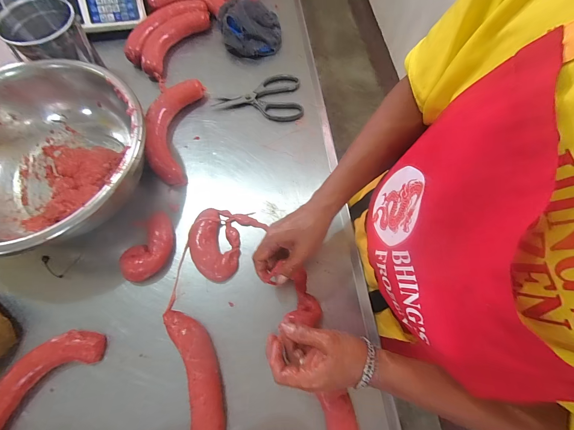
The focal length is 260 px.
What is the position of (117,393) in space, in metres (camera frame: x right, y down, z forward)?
(-0.255, 0.269, 0.389)

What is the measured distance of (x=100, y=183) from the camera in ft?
1.607

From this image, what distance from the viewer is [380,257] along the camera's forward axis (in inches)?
12.15

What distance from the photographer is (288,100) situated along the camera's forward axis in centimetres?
58.0

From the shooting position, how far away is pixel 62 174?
1.658 feet

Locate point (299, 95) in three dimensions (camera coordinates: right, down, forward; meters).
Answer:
(0.028, -0.272, 0.588)

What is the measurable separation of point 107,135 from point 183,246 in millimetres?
295

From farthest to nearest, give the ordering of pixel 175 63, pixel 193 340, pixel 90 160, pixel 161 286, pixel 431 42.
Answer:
pixel 175 63, pixel 90 160, pixel 161 286, pixel 193 340, pixel 431 42

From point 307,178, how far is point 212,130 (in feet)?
0.757

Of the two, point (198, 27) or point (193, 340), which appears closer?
point (193, 340)

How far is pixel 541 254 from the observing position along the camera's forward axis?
0.174 metres

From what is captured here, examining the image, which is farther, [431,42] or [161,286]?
[161,286]

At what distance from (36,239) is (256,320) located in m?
0.331

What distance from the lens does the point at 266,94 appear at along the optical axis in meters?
0.582

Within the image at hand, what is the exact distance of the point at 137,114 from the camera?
0.423 m

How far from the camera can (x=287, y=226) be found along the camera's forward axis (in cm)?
35.9

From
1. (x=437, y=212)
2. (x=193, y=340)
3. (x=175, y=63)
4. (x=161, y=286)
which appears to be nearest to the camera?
(x=437, y=212)

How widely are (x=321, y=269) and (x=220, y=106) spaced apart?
0.412 meters

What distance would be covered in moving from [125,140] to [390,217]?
21.01 inches

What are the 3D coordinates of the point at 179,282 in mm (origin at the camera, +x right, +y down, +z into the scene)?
(-186, 116, 447)

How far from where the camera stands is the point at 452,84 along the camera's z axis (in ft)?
0.772

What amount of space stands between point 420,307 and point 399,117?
24.2 cm

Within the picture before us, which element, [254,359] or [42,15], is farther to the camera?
[42,15]
